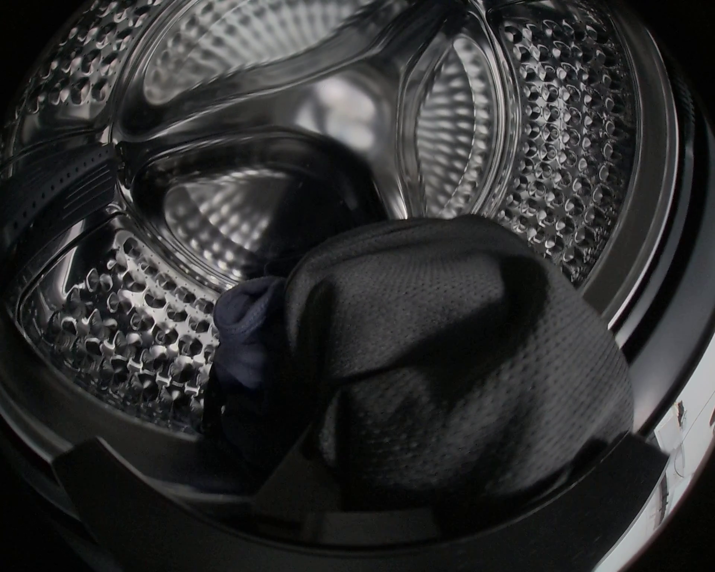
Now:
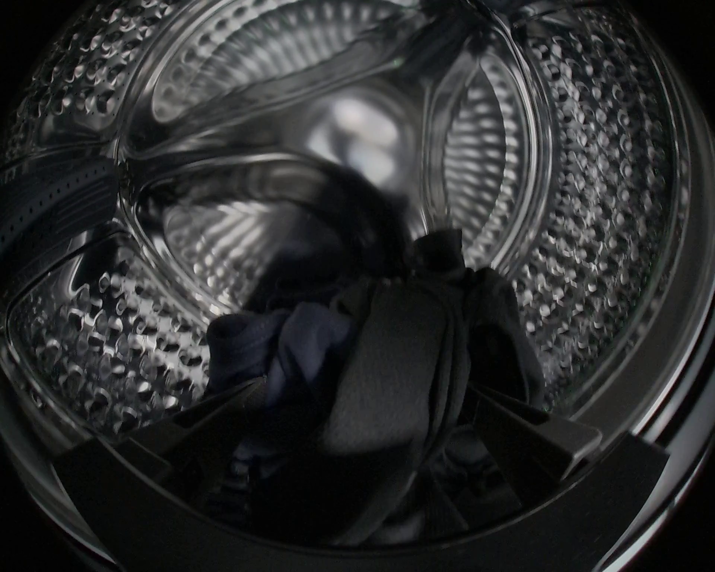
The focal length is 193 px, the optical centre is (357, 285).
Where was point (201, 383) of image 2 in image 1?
[211, 345]
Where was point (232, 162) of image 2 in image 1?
[225, 141]
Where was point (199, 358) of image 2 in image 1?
[205, 323]
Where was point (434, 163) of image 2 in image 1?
[407, 134]
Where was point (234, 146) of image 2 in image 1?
[227, 127]
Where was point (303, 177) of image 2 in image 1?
[292, 150]
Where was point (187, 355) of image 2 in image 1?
[195, 321]
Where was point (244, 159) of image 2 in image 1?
[236, 137]
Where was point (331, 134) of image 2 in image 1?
[316, 111]
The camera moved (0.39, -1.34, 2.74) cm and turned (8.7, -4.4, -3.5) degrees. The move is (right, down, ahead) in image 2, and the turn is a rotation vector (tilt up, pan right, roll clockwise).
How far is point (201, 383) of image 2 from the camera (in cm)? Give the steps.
In image 1: (211, 345)
Lens distortion: too large to triangulate
Estimated depth ≈ 13.8 cm
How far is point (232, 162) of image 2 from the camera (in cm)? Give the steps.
In image 1: (225, 141)
Lens distortion: too large to triangulate
Estimated depth ≈ 12.7 cm
